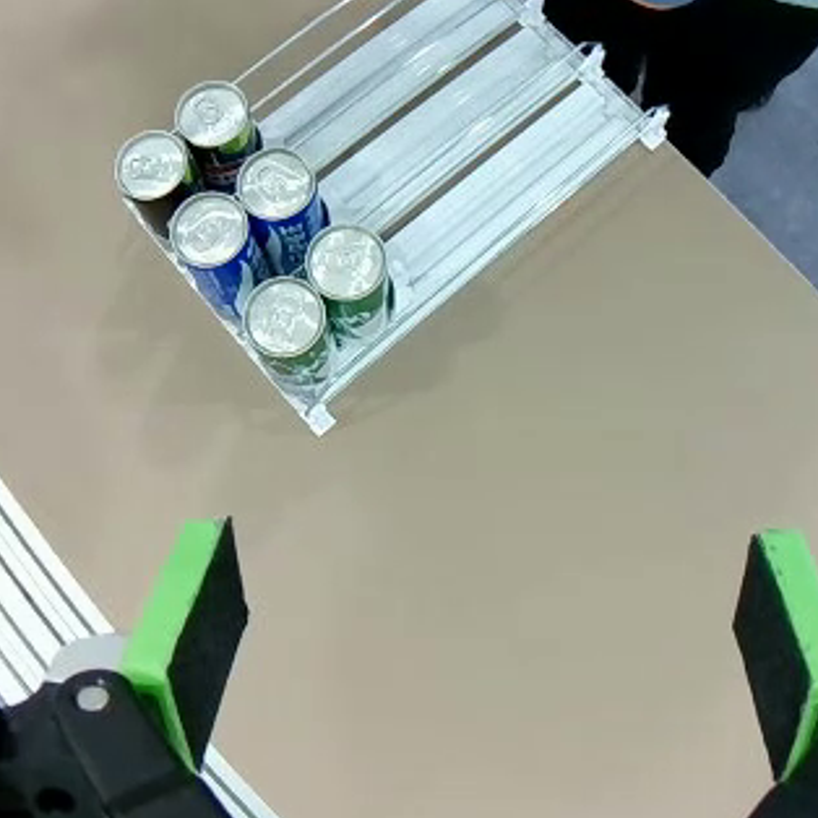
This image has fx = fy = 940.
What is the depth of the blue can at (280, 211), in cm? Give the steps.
Physical size: about 4.9 cm
Opposite edges: (250, 224), (320, 195)
Size in the image = sqrt((320 - 250)^2 + (224 - 195)^2) = 76 px
Depth = focal length * physical size / size in the image = 940 * 4.9 / 76 = 60.6 cm
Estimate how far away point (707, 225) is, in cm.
75.9
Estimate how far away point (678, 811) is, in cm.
62.7
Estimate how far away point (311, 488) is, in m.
0.682
